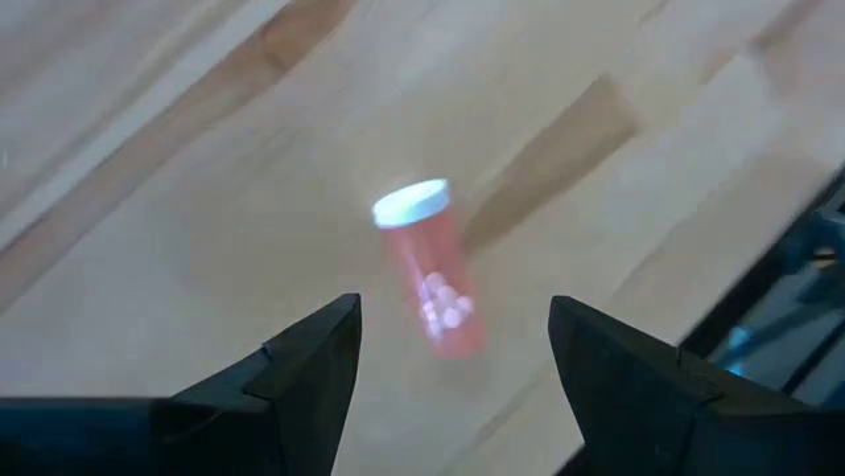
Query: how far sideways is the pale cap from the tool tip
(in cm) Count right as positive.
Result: -1.6
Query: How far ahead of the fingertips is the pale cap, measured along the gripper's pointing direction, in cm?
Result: 6.7
